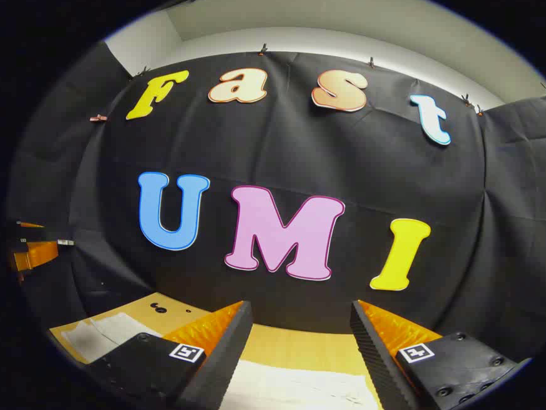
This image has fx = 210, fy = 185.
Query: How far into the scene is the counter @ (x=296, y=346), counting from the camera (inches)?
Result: 21.8 in or so.
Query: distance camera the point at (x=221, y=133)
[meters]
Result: 0.649 m or so.
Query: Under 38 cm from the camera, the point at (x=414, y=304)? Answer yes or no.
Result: no
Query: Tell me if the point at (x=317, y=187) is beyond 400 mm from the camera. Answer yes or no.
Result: yes
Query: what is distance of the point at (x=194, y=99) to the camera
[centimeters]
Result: Depth: 66.1 cm.
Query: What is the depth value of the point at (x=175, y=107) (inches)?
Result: Looks like 26.3 in.
